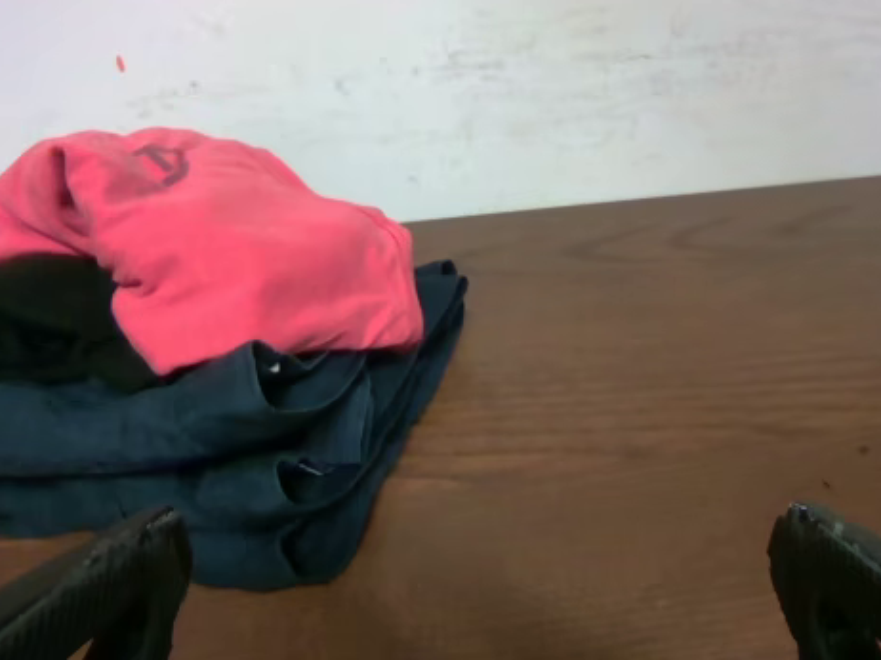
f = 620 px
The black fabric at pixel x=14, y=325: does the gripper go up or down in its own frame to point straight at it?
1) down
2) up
1
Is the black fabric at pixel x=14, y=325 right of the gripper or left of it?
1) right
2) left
2
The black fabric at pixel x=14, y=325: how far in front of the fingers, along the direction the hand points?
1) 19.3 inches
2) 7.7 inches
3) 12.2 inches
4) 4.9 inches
2
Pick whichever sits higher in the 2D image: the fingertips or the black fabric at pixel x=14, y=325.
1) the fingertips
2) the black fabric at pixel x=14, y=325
2
